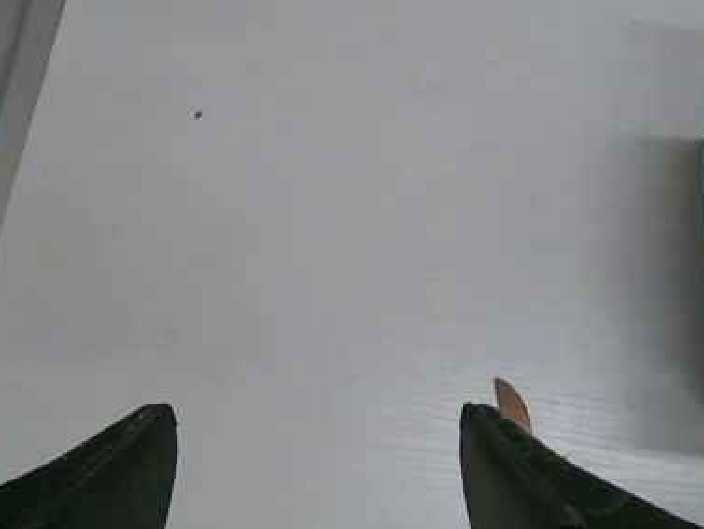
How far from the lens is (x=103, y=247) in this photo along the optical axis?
411mm

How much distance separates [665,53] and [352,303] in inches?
11.01

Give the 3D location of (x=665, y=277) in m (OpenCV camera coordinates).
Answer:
(0.188, 0.008, 0.441)

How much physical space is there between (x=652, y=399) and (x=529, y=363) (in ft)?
0.242

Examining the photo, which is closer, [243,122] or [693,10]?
[243,122]

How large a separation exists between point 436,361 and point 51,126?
0.863 ft

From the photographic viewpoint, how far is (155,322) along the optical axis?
0.397 meters

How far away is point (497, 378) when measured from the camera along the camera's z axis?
0.406m

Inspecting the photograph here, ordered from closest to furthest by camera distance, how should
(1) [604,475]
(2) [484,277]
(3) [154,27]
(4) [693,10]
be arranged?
(1) [604,475] → (2) [484,277] → (3) [154,27] → (4) [693,10]

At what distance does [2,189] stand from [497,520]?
403 millimetres

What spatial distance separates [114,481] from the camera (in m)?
0.106

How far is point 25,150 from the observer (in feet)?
1.403

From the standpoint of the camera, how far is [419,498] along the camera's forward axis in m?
0.377

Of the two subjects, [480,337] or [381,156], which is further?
[381,156]

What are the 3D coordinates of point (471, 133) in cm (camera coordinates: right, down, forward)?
(7.4, -8.0, 46.4)

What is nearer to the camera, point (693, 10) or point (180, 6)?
point (180, 6)

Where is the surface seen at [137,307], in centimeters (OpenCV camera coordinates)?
(-11.8, 2.4, 40.0)

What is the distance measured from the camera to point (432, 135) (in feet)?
1.509

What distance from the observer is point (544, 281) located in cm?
43.2

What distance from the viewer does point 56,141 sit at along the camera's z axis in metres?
0.432

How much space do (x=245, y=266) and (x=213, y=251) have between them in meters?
0.020

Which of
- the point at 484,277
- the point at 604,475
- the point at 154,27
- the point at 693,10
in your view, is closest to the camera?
the point at 604,475

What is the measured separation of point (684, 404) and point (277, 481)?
23.5 cm
